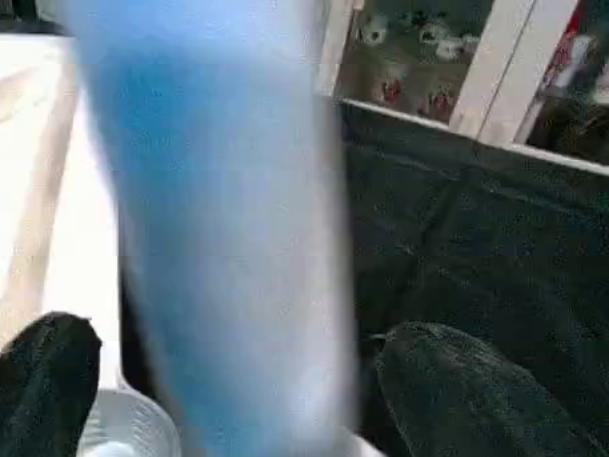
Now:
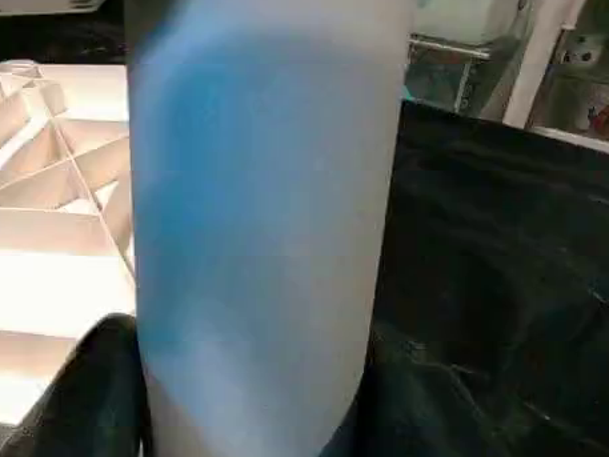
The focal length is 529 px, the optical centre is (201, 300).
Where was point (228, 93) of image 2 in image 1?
moved
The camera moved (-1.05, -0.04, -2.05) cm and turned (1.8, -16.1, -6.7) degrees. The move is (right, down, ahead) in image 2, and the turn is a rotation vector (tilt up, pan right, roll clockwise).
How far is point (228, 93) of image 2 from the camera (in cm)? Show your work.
Same point in image 1: it moved, so can't triangulate
Depth ≈ 6.7 cm
